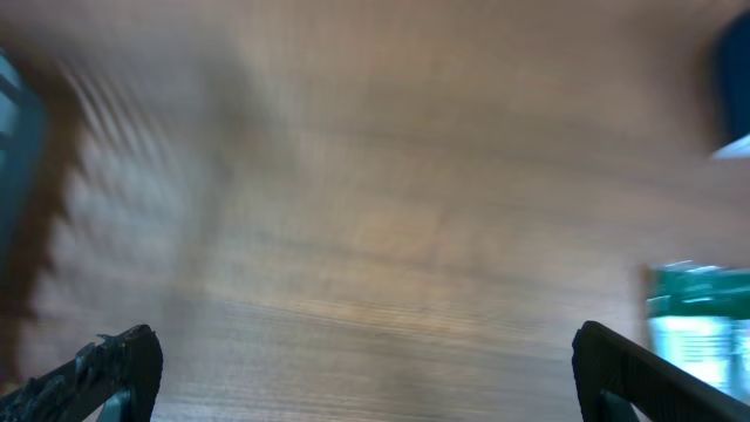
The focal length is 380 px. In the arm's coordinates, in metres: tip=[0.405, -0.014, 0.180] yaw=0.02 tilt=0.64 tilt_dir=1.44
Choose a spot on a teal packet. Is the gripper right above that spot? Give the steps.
Teal packet: at (699, 293)
Spot straight below the gripper: (346, 302)
Error right in the picture ~ 0.296 m
Error up in the picture ~ 0.008 m
Picture right, in the arm's axes = (cos(yaw), sin(yaw)) = (cos(0.02), sin(0.02)) = (1.000, 0.020)
Picture up, in the arm's axes = (-sin(yaw), cos(yaw)) = (-0.020, 1.000)
Move = error right * picture right + error up * picture up = 0.296 * (1.000, 0.020) + 0.008 * (-0.020, 1.000) = (0.296, 0.014) m
Target = tip + move = (0.405, -0.014) + (0.296, 0.014) = (0.701, 0.000) m
Length of the move = sqrt(0.296**2 + 0.014**2) = 0.296 m
Lined up (within 0.02 m)? 0.296 >= 0.02, so no
